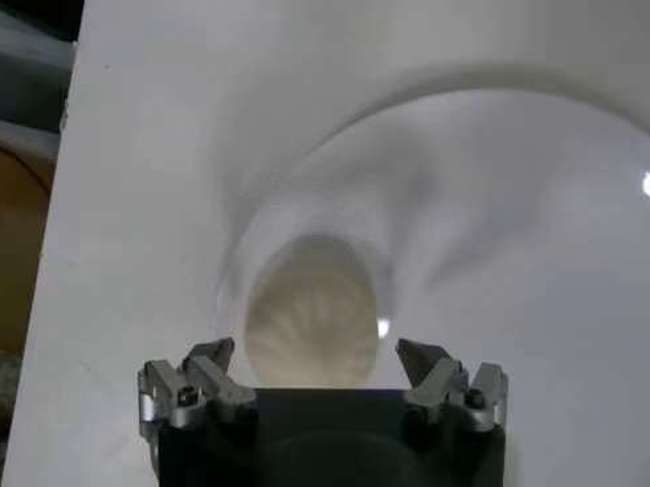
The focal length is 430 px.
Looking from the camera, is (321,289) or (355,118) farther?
(355,118)

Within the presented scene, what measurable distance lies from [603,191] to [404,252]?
0.377 feet

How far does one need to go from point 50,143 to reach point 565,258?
0.87m

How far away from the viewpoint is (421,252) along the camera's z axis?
0.875ft

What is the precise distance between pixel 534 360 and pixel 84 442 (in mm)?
298

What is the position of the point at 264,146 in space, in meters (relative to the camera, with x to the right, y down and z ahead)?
(-0.038, -0.060, 0.267)

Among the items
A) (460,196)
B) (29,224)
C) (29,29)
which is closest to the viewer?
(460,196)

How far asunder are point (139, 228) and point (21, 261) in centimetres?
95.4

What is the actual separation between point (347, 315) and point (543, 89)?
0.578ft

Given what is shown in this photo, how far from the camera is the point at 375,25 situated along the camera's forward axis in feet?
0.86

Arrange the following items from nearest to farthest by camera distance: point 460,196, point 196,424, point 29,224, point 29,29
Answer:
point 196,424
point 460,196
point 29,29
point 29,224

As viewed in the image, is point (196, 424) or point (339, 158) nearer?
point (196, 424)

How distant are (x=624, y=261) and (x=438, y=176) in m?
0.12

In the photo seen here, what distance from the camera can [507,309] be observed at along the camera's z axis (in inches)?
10.61

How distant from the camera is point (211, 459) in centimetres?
12.6

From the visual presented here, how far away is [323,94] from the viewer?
10.42 inches

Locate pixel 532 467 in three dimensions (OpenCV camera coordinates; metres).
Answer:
(0.129, 0.140, 0.277)

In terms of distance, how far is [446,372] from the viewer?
0.18 meters

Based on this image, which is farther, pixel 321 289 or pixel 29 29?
pixel 29 29

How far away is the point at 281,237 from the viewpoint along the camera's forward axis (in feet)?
0.85

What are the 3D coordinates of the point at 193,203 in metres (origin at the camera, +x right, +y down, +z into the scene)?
(-0.083, -0.026, 0.270)

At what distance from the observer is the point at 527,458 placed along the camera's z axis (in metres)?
0.28

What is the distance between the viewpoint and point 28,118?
2.564 ft
